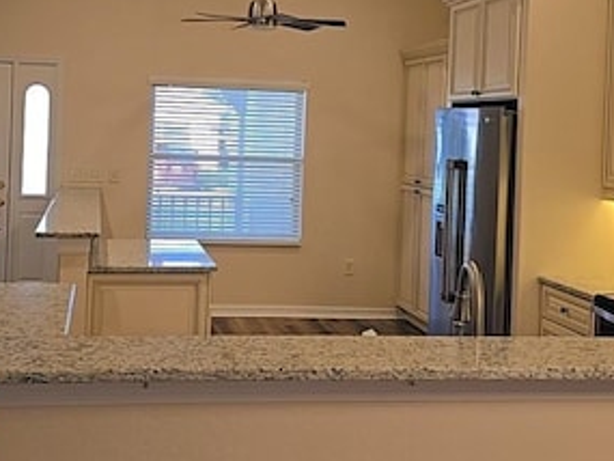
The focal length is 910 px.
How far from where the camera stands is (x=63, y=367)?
1.66m

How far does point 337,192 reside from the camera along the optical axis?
287 inches

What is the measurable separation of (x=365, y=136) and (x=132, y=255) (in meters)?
3.48

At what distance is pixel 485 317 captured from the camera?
4301 millimetres

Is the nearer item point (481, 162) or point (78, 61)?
point (481, 162)

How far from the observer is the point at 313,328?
7004 mm

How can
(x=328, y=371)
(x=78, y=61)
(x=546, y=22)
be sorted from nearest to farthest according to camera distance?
(x=328, y=371), (x=546, y=22), (x=78, y=61)

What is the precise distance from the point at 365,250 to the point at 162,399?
18.7ft

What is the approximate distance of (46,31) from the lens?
666 centimetres

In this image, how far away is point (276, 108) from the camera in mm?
7173

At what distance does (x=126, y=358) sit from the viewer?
1730 mm

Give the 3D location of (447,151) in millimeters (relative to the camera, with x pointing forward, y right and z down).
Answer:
(4677, 710, -406)

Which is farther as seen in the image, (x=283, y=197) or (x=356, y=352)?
(x=283, y=197)

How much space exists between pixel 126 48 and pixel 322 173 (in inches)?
71.7

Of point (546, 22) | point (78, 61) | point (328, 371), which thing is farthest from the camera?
point (78, 61)

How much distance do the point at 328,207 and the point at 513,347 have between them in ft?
17.4

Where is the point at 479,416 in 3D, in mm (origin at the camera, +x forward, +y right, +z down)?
(1866, 338, 365)

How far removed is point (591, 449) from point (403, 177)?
542 centimetres

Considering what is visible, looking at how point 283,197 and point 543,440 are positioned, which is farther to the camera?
point 283,197

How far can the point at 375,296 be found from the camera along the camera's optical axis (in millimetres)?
7438

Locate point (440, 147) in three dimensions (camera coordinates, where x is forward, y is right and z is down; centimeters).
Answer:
(478, 69, -44)

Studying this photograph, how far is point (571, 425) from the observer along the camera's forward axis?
1.91 m

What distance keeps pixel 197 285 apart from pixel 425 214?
10.3ft
